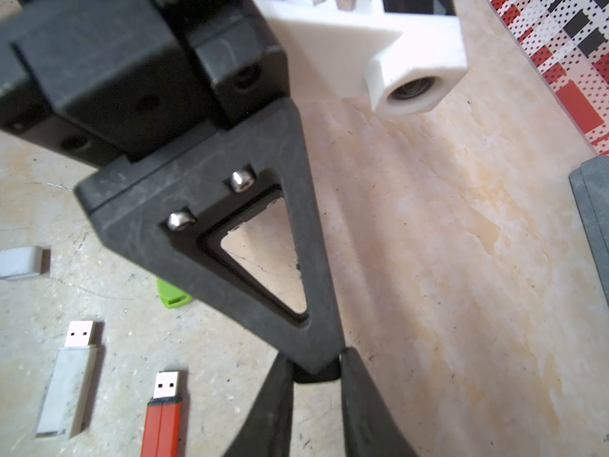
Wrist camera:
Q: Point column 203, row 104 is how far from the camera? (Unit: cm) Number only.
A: 6.7
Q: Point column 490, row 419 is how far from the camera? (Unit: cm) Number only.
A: 17.6
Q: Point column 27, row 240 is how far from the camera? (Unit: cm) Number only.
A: 17.0
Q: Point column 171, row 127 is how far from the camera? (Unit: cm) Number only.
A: 6.7
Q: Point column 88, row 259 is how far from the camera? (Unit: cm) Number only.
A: 17.2
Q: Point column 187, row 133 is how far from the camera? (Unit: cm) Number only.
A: 7.1
